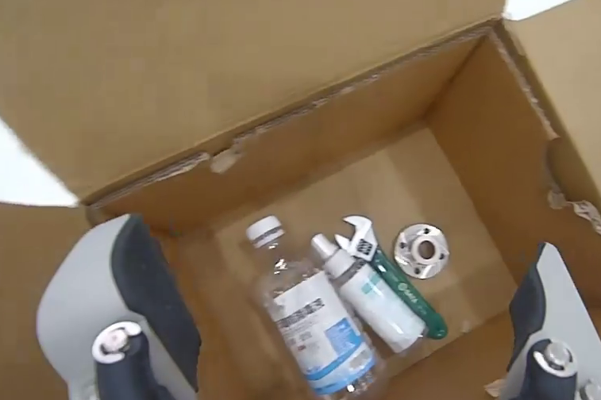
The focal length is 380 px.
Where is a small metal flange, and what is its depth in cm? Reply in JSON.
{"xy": [421, 251], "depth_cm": 38.9}
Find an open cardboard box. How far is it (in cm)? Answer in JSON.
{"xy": [512, 137], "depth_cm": 30.7}
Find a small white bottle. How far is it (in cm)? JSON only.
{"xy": [367, 292], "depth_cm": 34.4}
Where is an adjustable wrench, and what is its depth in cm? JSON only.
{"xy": [408, 298], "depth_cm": 37.8}
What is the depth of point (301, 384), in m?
0.36
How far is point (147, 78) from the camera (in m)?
0.19
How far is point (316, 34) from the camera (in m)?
0.22
